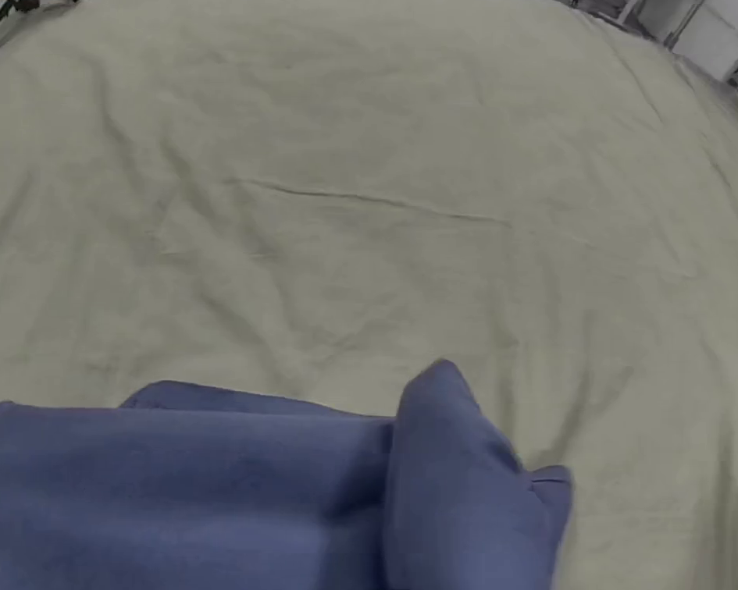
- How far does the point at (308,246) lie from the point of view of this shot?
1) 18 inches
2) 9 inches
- 2) 9 inches
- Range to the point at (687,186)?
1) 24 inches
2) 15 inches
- 2) 15 inches
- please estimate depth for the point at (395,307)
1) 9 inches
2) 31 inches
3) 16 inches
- 1) 9 inches
